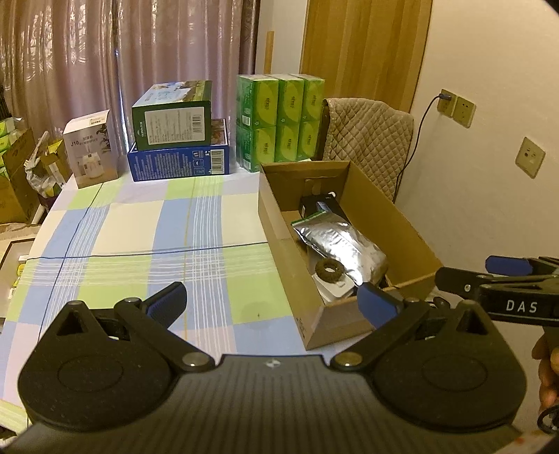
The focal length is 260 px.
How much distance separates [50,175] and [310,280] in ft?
4.265

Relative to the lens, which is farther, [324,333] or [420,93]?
[420,93]

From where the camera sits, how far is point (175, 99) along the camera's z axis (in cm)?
57.5

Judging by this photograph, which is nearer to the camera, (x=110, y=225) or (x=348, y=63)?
(x=110, y=225)

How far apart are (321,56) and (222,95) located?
0.918 m

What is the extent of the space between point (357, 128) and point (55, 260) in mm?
989

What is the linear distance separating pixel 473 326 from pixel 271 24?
4.220 ft

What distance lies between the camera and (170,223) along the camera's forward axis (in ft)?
1.818

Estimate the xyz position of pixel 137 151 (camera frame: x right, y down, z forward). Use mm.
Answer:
(-357, -186, 609)

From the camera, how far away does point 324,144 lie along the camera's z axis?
0.864 metres

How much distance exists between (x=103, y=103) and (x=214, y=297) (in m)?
1.571

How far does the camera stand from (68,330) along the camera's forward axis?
0.211ft

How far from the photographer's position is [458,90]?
2.141 feet

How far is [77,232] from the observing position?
1.627 ft

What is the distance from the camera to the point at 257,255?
510mm

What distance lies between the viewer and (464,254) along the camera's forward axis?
739mm

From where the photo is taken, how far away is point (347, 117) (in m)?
0.828

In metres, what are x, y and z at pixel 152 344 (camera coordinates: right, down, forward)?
(-0.035, 0.035, 0.064)

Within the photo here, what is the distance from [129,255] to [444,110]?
42.09 inches

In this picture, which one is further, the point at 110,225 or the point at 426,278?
the point at 110,225

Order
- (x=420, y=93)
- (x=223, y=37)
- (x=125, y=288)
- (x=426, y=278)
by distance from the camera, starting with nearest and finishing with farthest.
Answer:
1. (x=426, y=278)
2. (x=125, y=288)
3. (x=420, y=93)
4. (x=223, y=37)

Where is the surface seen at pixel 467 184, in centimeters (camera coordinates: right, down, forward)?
(66.6, -12.8, 70.5)

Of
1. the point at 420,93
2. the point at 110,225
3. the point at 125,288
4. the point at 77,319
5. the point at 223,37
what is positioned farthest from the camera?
the point at 223,37
